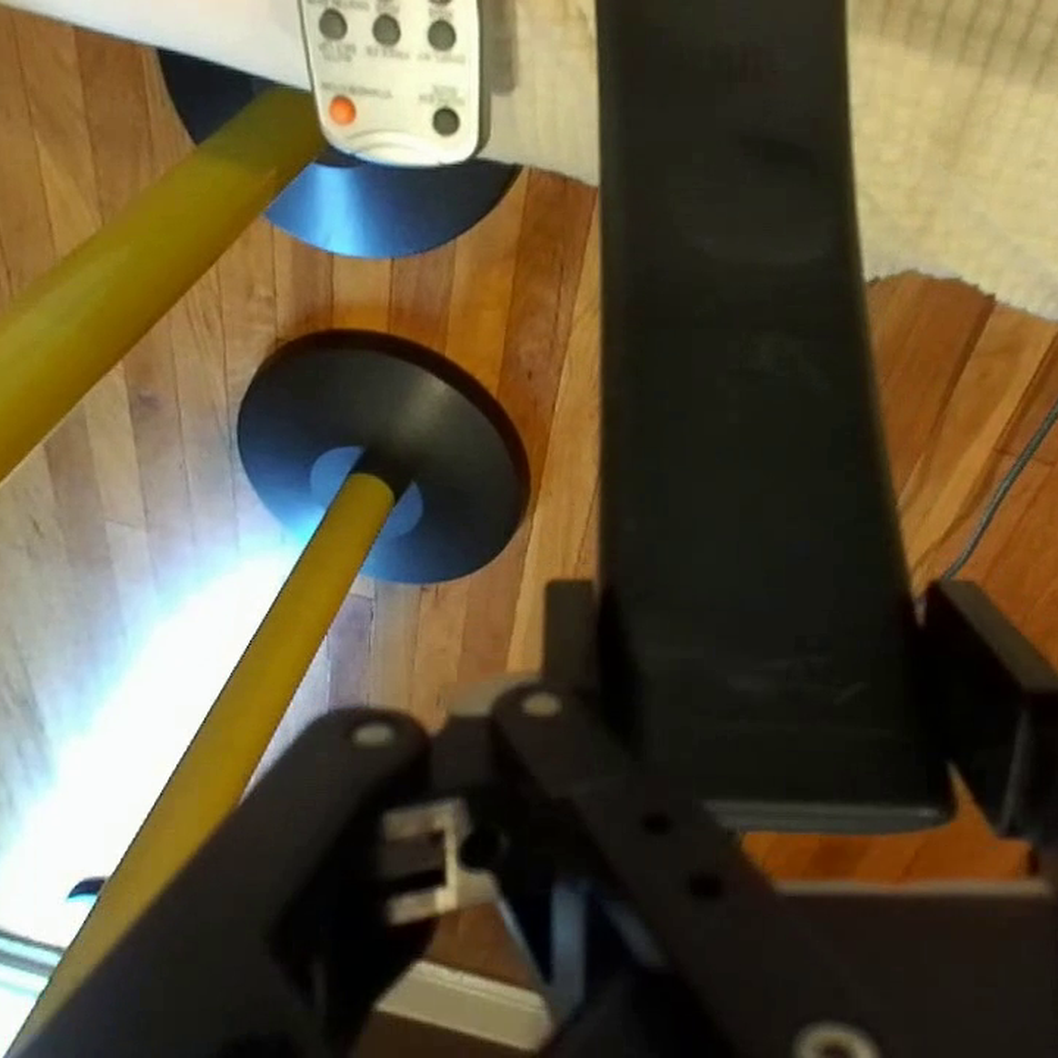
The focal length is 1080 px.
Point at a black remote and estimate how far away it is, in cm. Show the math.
Location: (750, 412)
Endpoints: (602, 436), (877, 399)
Size in pixels = √((877 - 602)² + (436 - 399)²) = 277 px
Physical size ≈ 4.6 cm
Depth = focal length · physical size / size in pixels = 1080 · 4.6 / 277 = 17.9 cm
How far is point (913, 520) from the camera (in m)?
1.17
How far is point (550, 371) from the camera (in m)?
1.15
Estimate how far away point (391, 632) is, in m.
1.51
